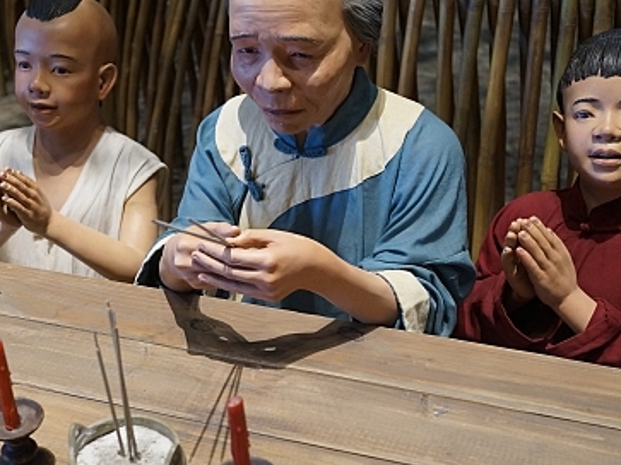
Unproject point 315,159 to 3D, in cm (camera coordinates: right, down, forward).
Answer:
(1, -13, 191)

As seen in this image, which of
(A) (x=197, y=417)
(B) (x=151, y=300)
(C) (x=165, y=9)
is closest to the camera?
(A) (x=197, y=417)

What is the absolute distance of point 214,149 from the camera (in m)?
2.00

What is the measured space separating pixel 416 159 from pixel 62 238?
72 centimetres

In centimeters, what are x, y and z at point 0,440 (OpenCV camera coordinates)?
(-43, 29, 145)

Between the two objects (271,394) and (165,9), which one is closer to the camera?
(271,394)

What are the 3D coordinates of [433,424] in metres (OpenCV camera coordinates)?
(0.18, 0.28, 1.58)

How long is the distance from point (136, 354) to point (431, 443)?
519mm

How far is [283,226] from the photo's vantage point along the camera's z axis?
6.47 feet

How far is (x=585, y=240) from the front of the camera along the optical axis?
2.01 m

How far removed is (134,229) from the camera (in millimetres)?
2263

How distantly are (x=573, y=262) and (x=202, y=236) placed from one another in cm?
72

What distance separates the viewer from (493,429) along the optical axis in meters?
1.56

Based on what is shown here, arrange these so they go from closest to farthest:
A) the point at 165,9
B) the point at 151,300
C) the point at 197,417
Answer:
the point at 197,417 < the point at 151,300 < the point at 165,9

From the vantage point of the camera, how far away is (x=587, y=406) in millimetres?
1604

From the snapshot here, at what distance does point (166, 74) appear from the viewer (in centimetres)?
337

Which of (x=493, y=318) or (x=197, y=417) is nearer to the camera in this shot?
(x=197, y=417)

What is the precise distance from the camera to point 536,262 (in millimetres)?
1839

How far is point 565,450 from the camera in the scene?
1.52 metres

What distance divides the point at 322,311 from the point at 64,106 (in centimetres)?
69

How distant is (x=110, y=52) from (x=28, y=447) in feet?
3.43

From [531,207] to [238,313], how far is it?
628 mm

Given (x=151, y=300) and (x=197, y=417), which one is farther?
(x=151, y=300)
